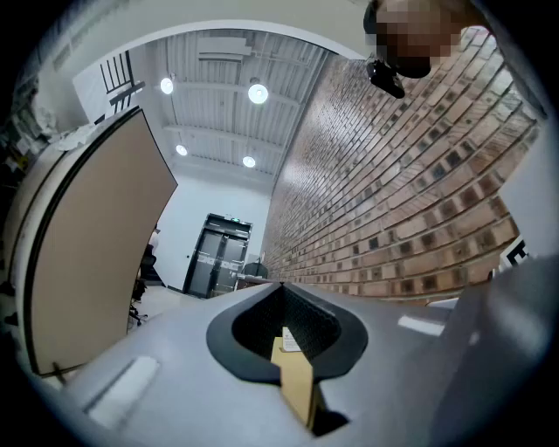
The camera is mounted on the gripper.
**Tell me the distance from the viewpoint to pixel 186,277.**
It's 360 centimetres away.

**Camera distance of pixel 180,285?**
Estimated at 345 centimetres.

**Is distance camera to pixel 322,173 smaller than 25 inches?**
No

